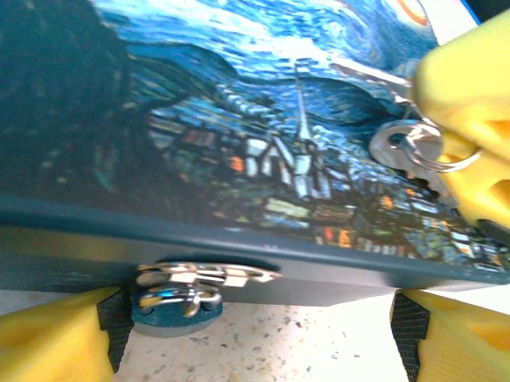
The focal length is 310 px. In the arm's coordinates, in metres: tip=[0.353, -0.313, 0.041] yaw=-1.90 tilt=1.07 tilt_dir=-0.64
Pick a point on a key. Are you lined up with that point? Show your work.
Key: pixel (390, 144)
Where the gripper would land if lowered straight down: (259, 304)
Offset right in the picture ≈ 0.005 m
Offset up in the picture ≈ 0.028 m
Picture right, in the arm's axes = (cos(yaw), sin(yaw)) = (cos(-1.90), sin(-1.90)) = (-0.323, -0.946)
Picture up, in the arm's axes = (-sin(yaw), cos(yaw)) = (0.946, -0.323)
Move = offset right * picture right + offset up * picture up = 0.005 * (-0.323, -0.946) + 0.028 * (0.946, -0.323) = (0.025, -0.014) m
New position = tip + move = (0.353, -0.313) + (0.025, -0.014) = (0.378, -0.327) m
Length of the move = sqrt(0.025^2 + (-0.014)^2) = 0.029 m
Lined up (within 0.02 m)? 0.029 >= 0.02, so no
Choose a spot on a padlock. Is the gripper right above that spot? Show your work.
Padlock: pixel (177, 315)
Where the gripper would land if lowered straight down: (259, 304)
Offset right in the picture ≈ -0.024 m
Offset up in the picture ≈ -0.004 m
Picture right, in the arm's axes = (cos(yaw), sin(yaw)) = (cos(-1.90), sin(-1.90)) = (-0.323, -0.946)
Picture up, in the arm's axes = (-sin(yaw), cos(yaw)) = (0.946, -0.323)
Move = offset right * picture right + offset up * picture up = -0.024 * (-0.323, -0.946) + (-0.004) * (0.946, -0.323) = (0.004, 0.024) m
New position = tip + move = (0.353, -0.313) + (0.004, 0.024) = (0.357, -0.289) m
Length of the move = sqrt(0.004^2 + 0.024^2) = 0.024 m
Lined up (within 0.02 m)? 0.024 >= 0.02, so no
